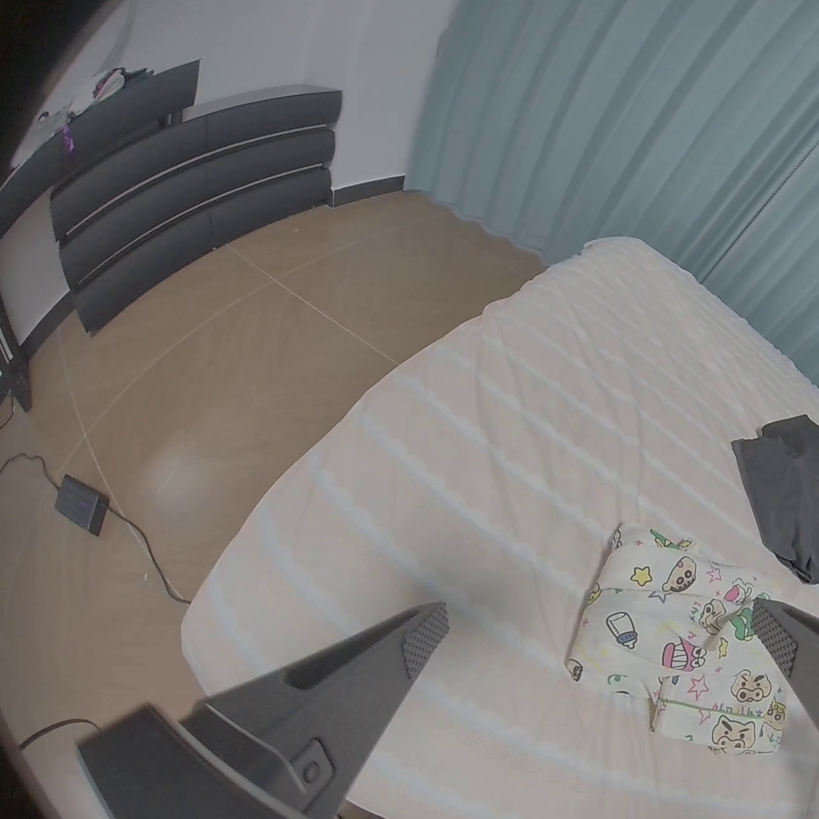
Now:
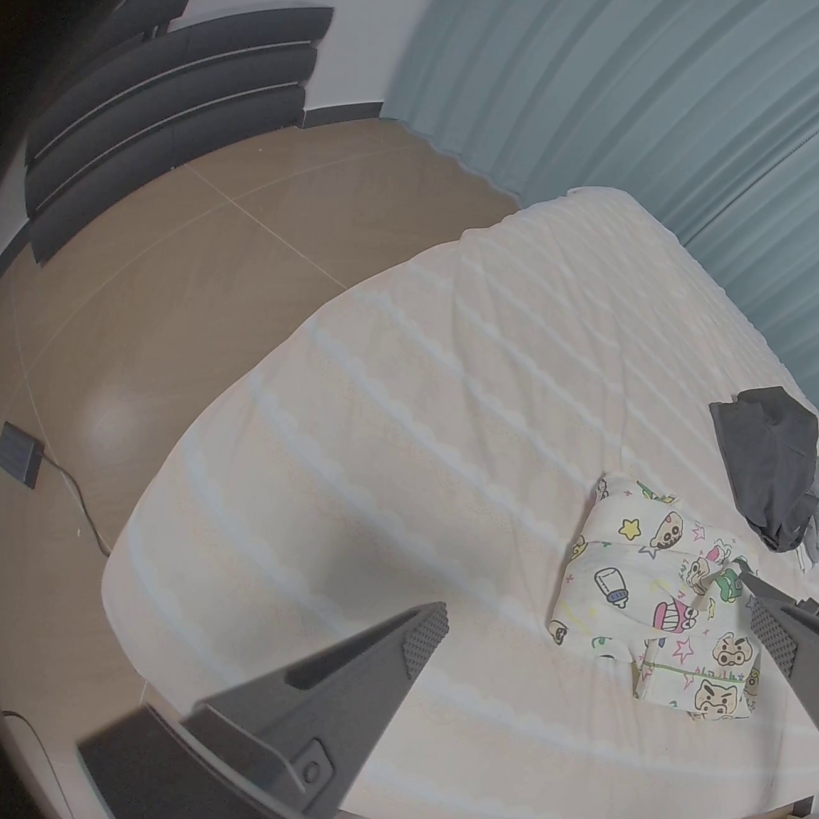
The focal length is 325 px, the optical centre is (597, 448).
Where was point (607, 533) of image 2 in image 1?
[620, 580]
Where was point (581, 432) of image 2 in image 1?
[598, 487]
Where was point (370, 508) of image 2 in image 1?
[413, 565]
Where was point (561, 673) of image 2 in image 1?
[579, 706]
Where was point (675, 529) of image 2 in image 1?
[687, 573]
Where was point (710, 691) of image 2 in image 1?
[728, 726]
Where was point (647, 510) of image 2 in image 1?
[659, 557]
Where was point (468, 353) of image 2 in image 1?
[492, 425]
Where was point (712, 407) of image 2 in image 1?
[735, 444]
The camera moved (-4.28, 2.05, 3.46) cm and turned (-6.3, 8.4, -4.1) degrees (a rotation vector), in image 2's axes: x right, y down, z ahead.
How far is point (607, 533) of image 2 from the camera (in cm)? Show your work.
Same point in image 1: (620, 580)
Lens distortion: small
Without the rotation = (620, 580) rotated by (6.3, -8.4, 4.1) degrees = (564, 540)
Parallax in x = 564 - 607 = -43 px
Pixels from centre = 564 - 597 = -33 px
Depth = (focal length * move right - pixels from centre * move ahead) / parallax = (325 * (-4.28) - (-33) * 3.46) / (-43) = (-1391 - (-114.18)) / (-43) = -1276.82 / (-43) = 29.7 cm
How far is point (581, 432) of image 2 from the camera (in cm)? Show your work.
Same point in image 1: (598, 487)
Lens distortion: small
Without the rotation = (598, 487) rotated by (6.3, -8.4, 4.1) degrees = (549, 450)
Parallax in x = 549 - 581 = -32 px
Pixels from centre = 549 - 597 = -48 px
Depth = (focal length * move right - pixels from centre * move ahead) / parallax = (325 * (-4.28) - (-48) * 3.46) / (-32) = (-1391 - (-166.08)) / (-32) = -1224.92 / (-32) = 38.3 cm
